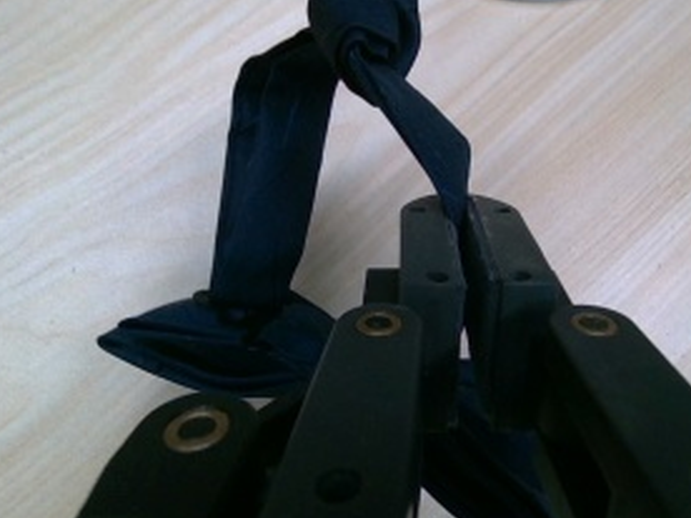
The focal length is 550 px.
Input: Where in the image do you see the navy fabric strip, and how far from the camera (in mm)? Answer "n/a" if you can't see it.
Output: <301, 178>, 147 mm
